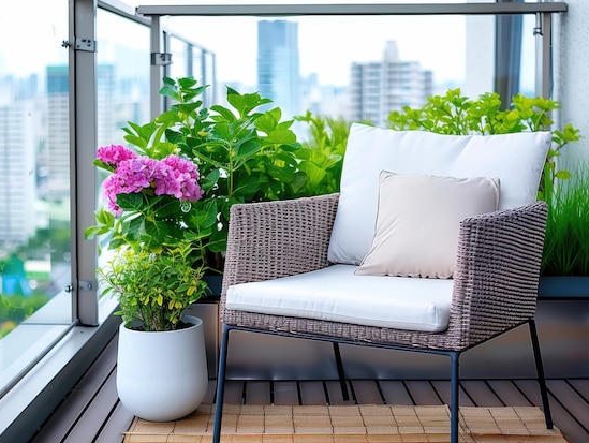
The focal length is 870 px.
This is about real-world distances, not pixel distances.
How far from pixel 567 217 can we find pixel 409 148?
0.62m

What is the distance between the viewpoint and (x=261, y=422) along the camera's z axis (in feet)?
7.82

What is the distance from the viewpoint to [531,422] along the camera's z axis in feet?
7.86

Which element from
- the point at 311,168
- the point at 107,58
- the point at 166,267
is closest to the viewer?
the point at 166,267

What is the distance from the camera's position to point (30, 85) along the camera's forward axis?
2.55 metres

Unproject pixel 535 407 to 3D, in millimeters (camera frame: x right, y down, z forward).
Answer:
(700, 538, 2534)

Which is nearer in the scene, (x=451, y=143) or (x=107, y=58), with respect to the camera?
(x=451, y=143)

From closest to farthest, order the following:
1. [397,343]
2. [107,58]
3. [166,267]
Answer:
[397,343], [166,267], [107,58]

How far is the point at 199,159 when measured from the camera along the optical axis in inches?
106

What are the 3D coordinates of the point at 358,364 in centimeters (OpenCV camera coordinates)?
(21, 46, 282)

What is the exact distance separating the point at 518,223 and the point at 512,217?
0.04 metres

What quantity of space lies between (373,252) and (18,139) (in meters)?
1.03

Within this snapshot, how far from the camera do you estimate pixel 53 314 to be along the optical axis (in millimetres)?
2906

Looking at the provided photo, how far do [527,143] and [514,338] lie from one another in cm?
71

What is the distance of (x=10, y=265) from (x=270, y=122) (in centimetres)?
90

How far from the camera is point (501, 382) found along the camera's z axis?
280cm

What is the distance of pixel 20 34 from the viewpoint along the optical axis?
2441 mm

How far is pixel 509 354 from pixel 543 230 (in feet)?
2.20

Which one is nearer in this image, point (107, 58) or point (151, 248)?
point (151, 248)

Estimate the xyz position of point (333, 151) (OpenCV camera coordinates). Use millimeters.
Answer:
(135, -245, 3071)

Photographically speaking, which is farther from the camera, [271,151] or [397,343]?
[271,151]

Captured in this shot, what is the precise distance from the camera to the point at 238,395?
2.66m

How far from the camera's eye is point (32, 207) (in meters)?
2.57
